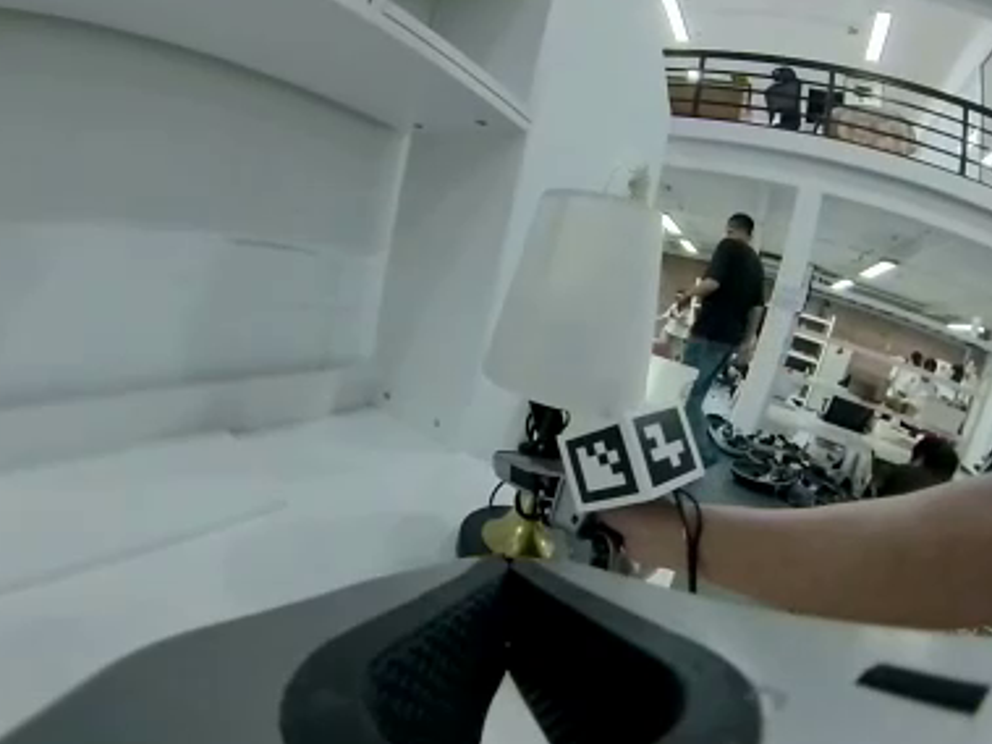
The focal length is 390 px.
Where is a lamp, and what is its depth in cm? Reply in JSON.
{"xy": [574, 323], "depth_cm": 30.8}
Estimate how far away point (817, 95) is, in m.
3.027
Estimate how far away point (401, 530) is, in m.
0.431
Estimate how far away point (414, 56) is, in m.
0.339
